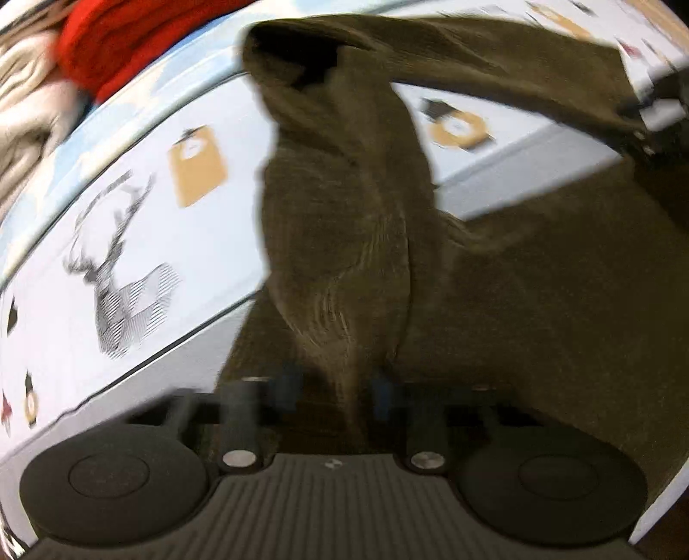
<question>Check whether the distance from the camera to the point at (524, 96) exceeds 40 centimetres.
A) Yes
B) No</question>
<answer>B) No</answer>
<question>I'm checking: the red knitted garment located at (129, 48) further than 79 centimetres from the camera?
A) No
B) Yes</question>
<answer>A) No</answer>
<question>in the picture how much farther away the point at (146, 160) is than the stag drawing located at (109, 309)
A) 10.7 centimetres
B) 6.6 centimetres</question>
<answer>B) 6.6 centimetres</answer>
<question>Hey, which is nearer the camera, the point at (145, 115) or the point at (102, 356)?
A) the point at (102, 356)
B) the point at (145, 115)</question>
<answer>A) the point at (102, 356)</answer>
<question>Depth of the point at (66, 260) from the viewer?
A) 45.1 centimetres
B) 32.1 centimetres</question>
<answer>B) 32.1 centimetres</answer>
<question>Camera distance of the point at (143, 76)?
A) 27.8 centimetres
B) 45.0 centimetres</question>
<answer>B) 45.0 centimetres</answer>
